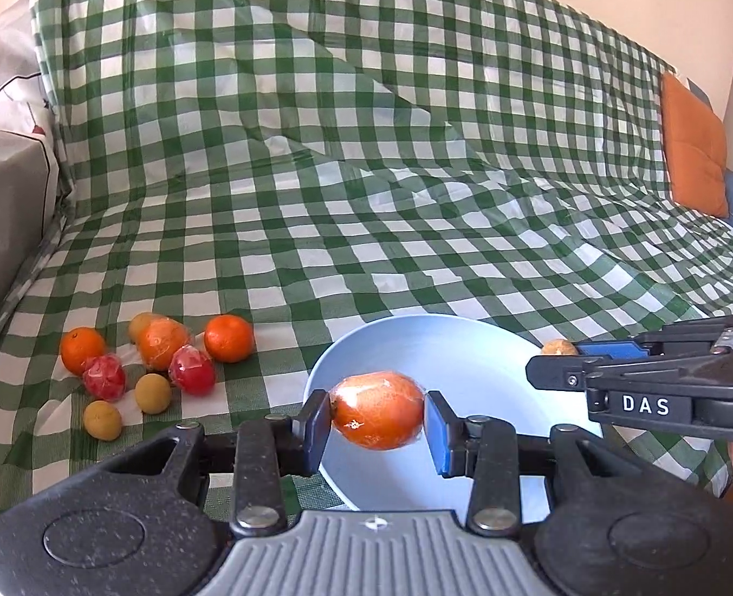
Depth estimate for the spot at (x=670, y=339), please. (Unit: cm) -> 17.5 centimetres from the camera.
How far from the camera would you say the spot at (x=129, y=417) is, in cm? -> It's 22.7 centimetres away.
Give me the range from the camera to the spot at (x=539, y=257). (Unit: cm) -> Close to 49.3 centimetres.
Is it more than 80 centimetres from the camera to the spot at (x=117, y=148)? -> Nope.
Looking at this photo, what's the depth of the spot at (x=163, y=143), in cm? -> Approximately 48.5 centimetres.
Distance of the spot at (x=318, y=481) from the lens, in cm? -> 21.5 centimetres, roughly.
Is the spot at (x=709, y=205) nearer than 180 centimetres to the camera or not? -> Yep.
